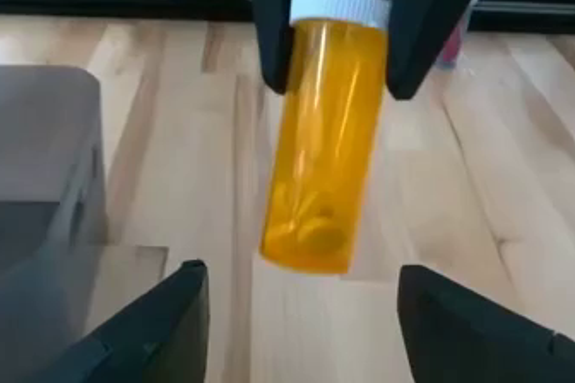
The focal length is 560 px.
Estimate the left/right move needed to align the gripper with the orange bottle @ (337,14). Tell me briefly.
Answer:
0.007 m right or so.
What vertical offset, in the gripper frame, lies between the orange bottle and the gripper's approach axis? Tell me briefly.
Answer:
Moving 0.050 m up aligns it.
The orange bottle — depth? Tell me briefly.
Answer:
The orange bottle sits about 0.115 m away.
